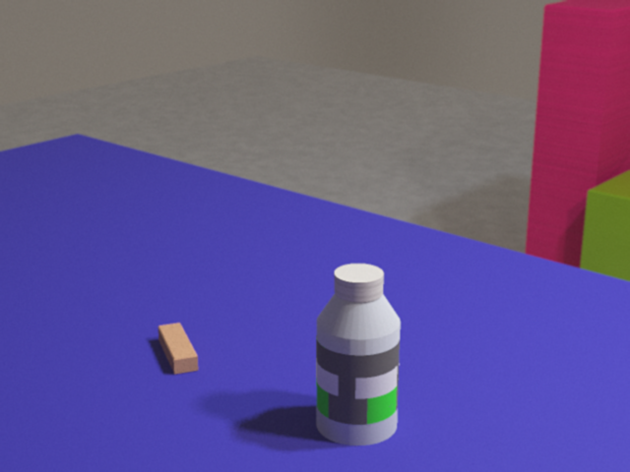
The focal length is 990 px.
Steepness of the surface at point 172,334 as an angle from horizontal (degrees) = 0
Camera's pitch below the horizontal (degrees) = 20
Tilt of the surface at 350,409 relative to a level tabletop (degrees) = 90
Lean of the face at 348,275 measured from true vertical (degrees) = 89
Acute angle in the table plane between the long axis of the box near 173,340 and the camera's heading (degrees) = 20
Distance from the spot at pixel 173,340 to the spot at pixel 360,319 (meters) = 0.189
